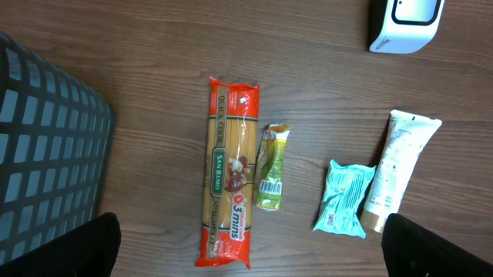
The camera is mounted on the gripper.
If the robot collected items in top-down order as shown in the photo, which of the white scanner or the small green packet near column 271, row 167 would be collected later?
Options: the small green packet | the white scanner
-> the small green packet
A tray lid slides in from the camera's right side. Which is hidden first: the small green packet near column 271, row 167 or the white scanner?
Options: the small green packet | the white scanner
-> the white scanner
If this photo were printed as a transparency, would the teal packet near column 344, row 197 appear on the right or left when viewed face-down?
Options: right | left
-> left
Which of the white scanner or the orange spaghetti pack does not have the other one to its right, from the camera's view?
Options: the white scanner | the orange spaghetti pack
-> the white scanner
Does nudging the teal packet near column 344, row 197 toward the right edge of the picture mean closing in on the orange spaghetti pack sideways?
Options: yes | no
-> no
